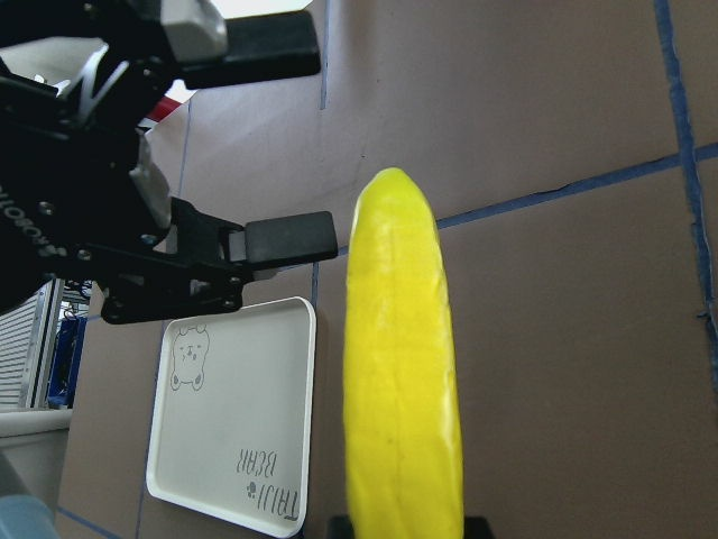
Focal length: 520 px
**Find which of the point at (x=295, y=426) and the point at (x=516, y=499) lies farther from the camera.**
The point at (x=295, y=426)

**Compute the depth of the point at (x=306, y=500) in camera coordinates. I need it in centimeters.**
55.6cm

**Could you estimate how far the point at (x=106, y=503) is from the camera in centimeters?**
91.1cm

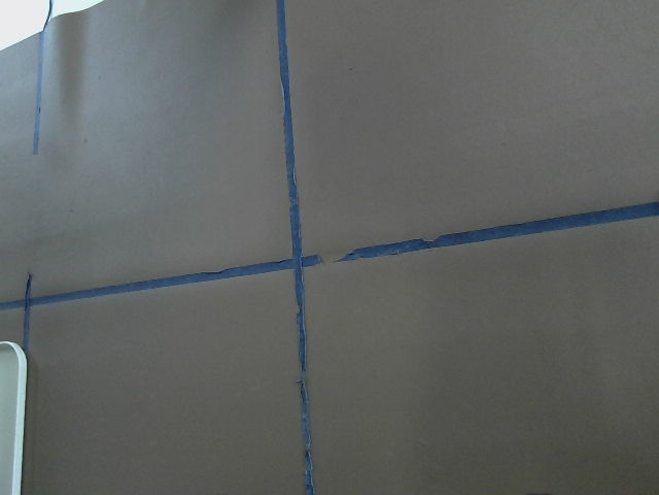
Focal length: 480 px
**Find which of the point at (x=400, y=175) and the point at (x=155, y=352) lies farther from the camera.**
The point at (x=155, y=352)

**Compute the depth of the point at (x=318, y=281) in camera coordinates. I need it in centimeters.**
45.3cm

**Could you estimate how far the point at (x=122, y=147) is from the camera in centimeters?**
59.1cm

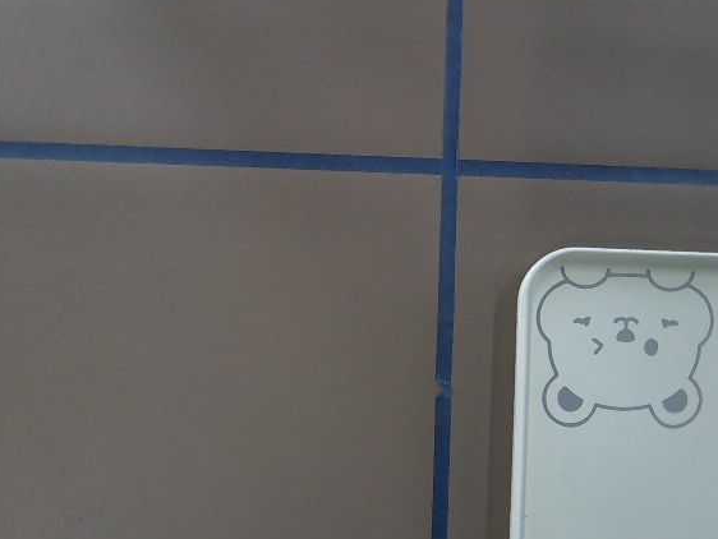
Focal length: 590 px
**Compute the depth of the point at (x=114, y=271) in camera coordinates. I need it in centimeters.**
35.8cm

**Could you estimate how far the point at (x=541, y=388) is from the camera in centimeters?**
36.6cm

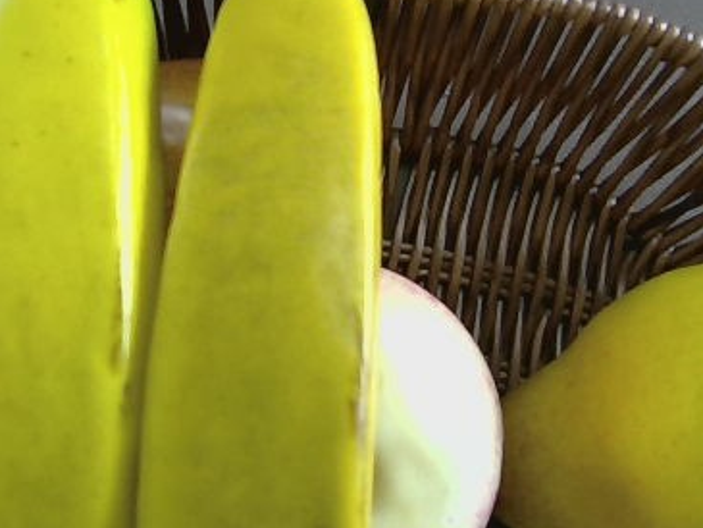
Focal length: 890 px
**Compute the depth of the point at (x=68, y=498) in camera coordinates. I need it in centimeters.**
14.6cm

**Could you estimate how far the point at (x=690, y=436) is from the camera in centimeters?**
18.5cm

